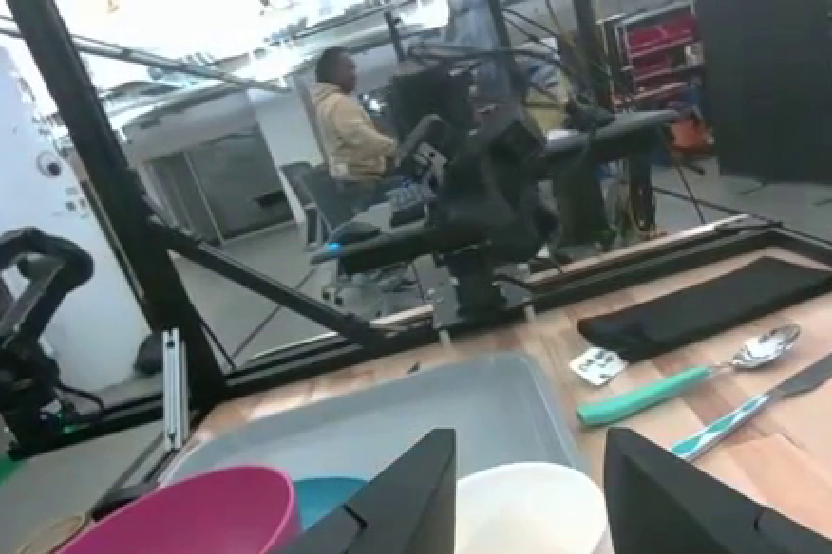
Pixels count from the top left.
wrist image vertical delta from the gripper's centerline to the pink bowl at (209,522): 0.178 m down
lateral gap from the jaws to the table knife: 0.238 m right
the pink bowl forward offset from the fingertips along the gripper's pointing direction: 0.216 m
the pink bowl L/R of the gripper: Left
